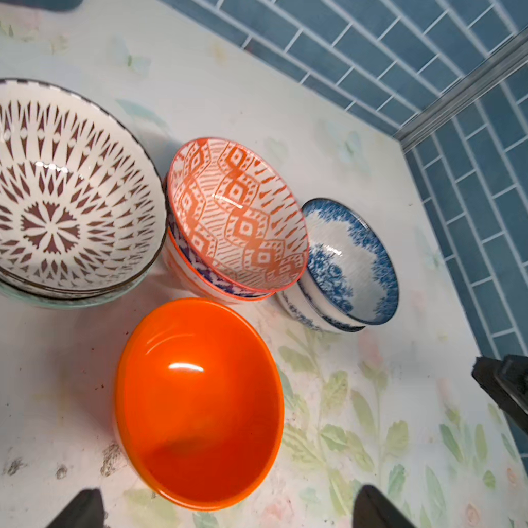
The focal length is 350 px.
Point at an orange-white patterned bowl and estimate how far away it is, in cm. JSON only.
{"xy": [232, 203], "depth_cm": 28.8}
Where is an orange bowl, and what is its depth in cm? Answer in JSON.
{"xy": [198, 389], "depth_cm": 24.3}
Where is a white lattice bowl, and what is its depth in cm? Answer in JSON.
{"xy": [44, 186], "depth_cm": 21.5}
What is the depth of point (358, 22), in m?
0.51
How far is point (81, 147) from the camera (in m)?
0.22
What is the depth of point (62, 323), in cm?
22.2
